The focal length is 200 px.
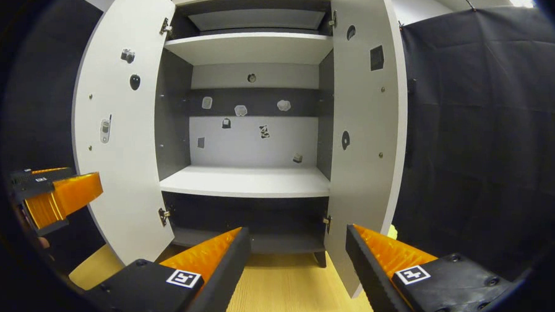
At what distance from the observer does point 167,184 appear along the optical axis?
1.577 feet

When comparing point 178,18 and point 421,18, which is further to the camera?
point 421,18

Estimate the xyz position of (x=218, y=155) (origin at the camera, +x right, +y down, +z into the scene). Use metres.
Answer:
(-0.219, 0.001, 0.715)

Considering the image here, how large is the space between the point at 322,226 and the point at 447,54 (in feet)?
3.685

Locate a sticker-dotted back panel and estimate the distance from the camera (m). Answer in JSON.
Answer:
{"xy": [251, 139], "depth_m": 0.707}

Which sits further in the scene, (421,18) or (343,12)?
(421,18)

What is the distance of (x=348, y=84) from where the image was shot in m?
0.338

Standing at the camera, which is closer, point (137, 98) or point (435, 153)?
point (137, 98)

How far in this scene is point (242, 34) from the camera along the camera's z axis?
1.406 ft

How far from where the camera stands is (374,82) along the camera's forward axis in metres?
0.235

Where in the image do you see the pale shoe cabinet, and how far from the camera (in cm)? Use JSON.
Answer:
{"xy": [248, 180], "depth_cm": 55.1}

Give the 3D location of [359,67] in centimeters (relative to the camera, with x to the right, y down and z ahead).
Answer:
(13.4, -16.6, 27.7)

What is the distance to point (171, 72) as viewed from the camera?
1.685 feet

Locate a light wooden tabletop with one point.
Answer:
(284,309)

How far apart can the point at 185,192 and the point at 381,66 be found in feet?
1.662

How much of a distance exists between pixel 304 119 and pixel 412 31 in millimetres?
996

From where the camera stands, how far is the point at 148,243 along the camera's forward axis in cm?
36.3

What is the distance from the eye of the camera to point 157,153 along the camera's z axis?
0.481 meters

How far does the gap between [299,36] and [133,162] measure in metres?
0.536

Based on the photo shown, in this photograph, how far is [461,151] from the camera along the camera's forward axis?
655 mm
